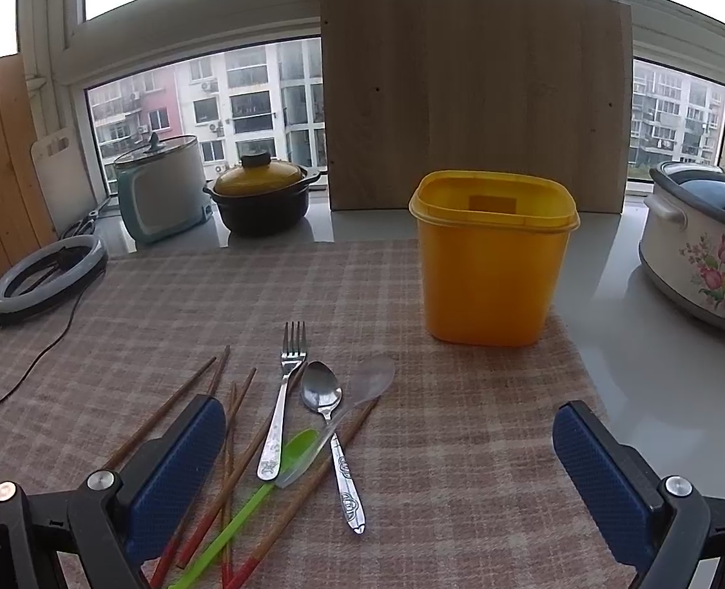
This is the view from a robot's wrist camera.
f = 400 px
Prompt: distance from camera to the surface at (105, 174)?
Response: ~81.4 centimetres

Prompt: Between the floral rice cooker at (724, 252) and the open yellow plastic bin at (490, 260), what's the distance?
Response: ~28.7 centimetres

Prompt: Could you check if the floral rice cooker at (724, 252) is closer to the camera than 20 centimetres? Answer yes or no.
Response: no

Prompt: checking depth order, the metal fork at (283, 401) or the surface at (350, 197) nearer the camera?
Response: the metal fork at (283, 401)

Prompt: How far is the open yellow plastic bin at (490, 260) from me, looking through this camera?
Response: ~31.2 centimetres

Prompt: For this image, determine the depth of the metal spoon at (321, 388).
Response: ~34.1 centimetres

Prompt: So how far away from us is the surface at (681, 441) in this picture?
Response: ~24.5 centimetres

